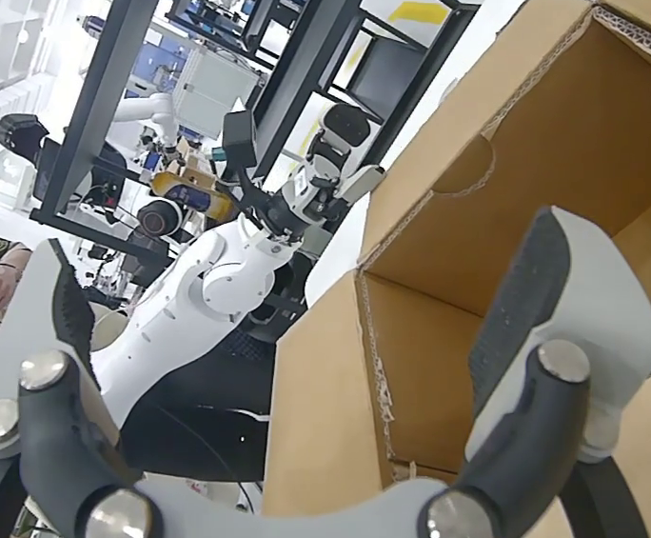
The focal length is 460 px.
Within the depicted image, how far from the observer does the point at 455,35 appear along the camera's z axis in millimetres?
1082

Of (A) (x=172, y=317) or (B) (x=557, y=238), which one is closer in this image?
(B) (x=557, y=238)

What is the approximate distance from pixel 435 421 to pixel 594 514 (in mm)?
228

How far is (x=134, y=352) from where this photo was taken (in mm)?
562

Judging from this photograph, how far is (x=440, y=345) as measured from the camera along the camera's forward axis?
36.0 centimetres

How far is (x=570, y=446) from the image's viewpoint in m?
0.074

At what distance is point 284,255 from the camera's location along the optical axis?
0.527m

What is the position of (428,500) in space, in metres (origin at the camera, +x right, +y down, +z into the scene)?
(0.014, 0.031, 0.067)

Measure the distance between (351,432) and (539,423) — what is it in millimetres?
241

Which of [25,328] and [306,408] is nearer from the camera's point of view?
[25,328]

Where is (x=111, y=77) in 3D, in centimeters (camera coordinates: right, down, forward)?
(-39.6, -33.6, 78.6)

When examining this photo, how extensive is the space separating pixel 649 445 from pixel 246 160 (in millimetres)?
381

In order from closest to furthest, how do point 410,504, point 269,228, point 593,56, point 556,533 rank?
point 410,504, point 556,533, point 593,56, point 269,228

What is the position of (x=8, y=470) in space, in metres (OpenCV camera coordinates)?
(-0.053, 0.034, 0.079)

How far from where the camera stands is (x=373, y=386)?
11.98 inches

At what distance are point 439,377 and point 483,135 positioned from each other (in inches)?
6.57

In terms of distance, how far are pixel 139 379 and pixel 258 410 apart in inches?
22.79

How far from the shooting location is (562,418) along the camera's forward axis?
74mm

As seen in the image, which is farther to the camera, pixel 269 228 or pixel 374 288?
pixel 269 228

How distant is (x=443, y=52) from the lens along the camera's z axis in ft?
3.632

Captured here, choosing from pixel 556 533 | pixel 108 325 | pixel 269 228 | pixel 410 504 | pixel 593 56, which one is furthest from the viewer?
pixel 108 325

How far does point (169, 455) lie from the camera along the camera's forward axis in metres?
0.993

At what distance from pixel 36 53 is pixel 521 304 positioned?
611.7cm
